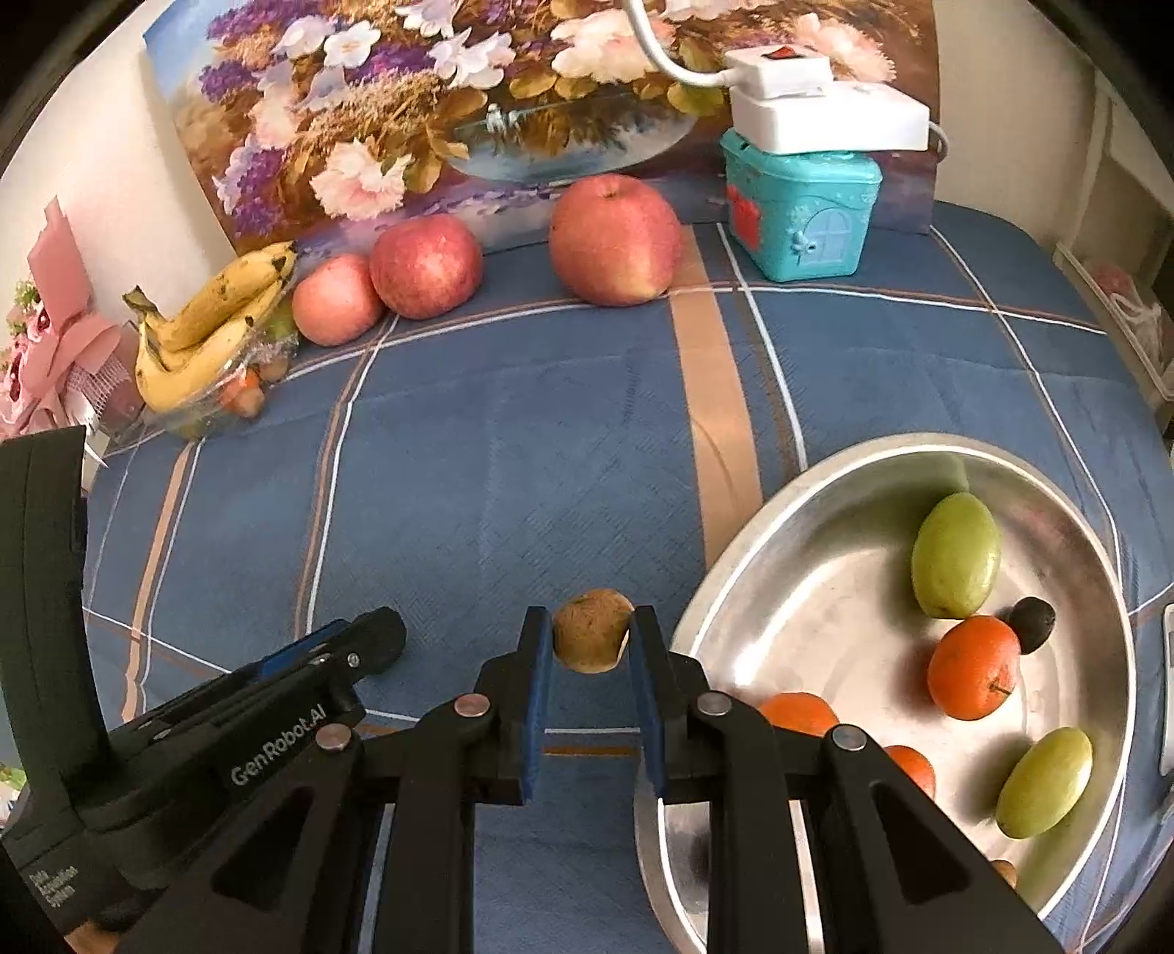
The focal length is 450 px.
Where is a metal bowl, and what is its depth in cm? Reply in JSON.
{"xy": [734, 587], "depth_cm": 13.5}
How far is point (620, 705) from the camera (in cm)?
15.3
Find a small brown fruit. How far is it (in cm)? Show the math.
Pixel: (591, 629)
Edge pixels: (593, 589), (593, 674)
Apparent size = 674 - 589 = 85 px
Actual size ≈ 2.5 cm
Distance = focal length * actual size / apparent size = 450 * 2.5 / 85 = 13.2 cm
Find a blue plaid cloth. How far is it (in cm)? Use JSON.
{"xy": [513, 470], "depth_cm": 20.2}
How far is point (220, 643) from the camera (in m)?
0.200
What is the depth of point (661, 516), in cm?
17.7
